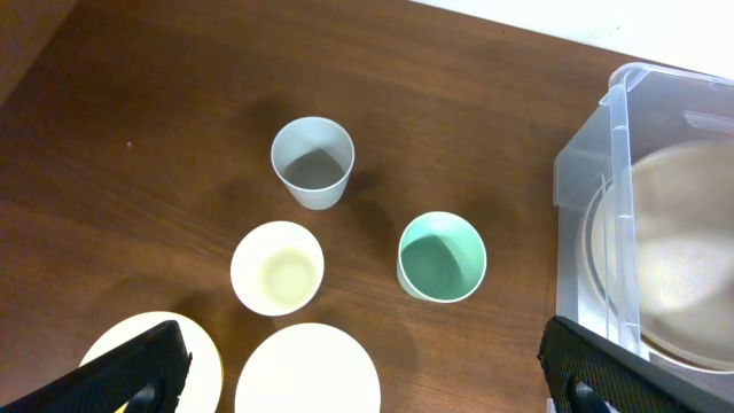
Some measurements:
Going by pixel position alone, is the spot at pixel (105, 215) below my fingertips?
No.
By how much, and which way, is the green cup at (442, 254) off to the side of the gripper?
Right 3.1 inches.
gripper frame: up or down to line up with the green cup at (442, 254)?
Down.
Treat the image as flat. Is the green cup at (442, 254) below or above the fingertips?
Above.
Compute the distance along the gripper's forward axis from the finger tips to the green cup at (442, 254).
10.3 inches.
